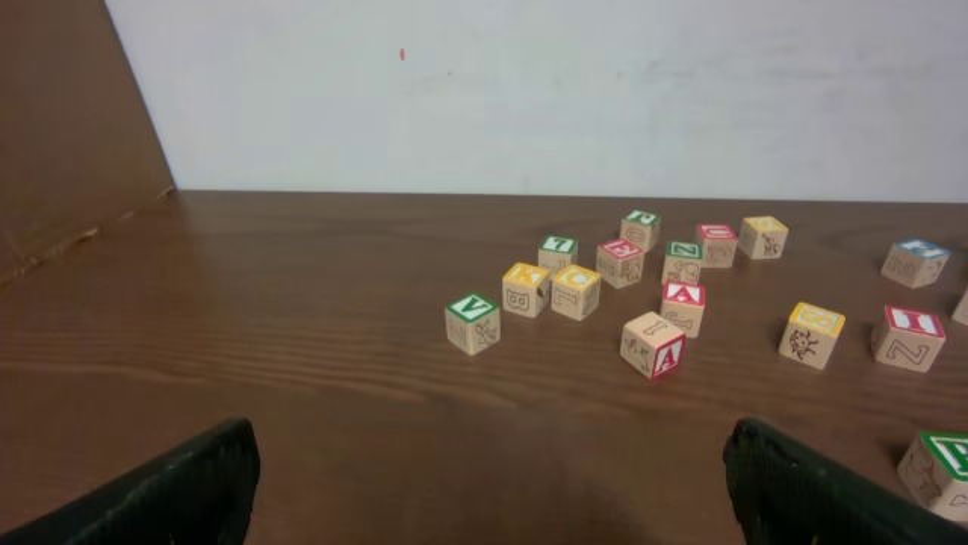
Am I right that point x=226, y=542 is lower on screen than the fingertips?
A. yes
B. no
A. yes
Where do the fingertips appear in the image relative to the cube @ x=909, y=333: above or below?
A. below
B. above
A. below
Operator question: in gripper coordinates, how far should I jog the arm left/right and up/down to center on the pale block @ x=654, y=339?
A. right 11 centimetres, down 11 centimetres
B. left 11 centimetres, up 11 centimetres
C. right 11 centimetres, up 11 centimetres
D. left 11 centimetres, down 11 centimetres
A. right 11 centimetres, down 11 centimetres
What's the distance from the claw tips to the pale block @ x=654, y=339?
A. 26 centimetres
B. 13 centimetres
A. 26 centimetres
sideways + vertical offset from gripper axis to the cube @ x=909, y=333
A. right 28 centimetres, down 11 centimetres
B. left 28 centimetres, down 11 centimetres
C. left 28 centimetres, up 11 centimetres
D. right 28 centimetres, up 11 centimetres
A. right 28 centimetres, down 11 centimetres
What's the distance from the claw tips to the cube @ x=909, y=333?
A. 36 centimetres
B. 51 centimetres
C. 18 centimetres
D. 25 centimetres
A. 36 centimetres
